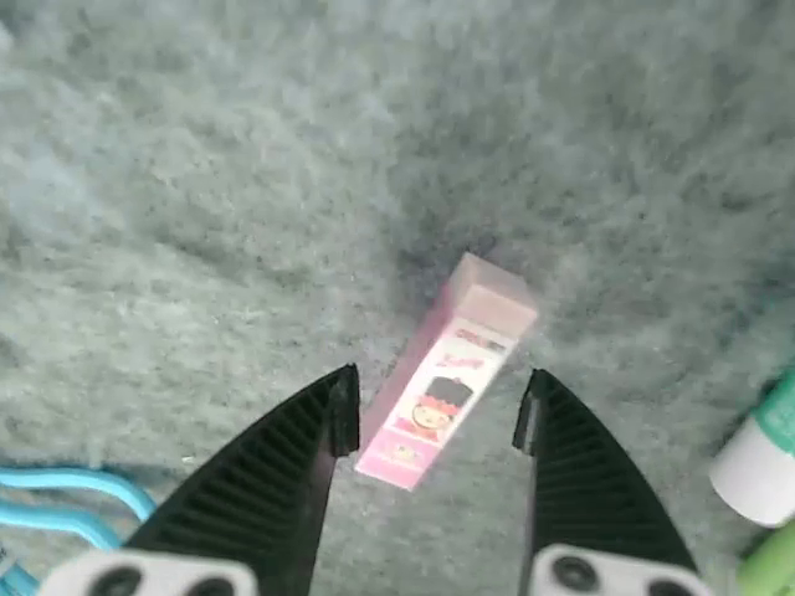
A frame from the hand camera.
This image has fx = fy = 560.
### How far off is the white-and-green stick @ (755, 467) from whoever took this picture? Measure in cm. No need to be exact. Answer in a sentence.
The camera's distance to the white-and-green stick @ (755, 467) comes out to 14 cm.

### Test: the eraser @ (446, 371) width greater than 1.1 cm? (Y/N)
Y

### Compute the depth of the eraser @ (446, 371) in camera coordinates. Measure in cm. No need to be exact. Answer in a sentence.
The camera sees the eraser @ (446, 371) at a depth of 12 cm.

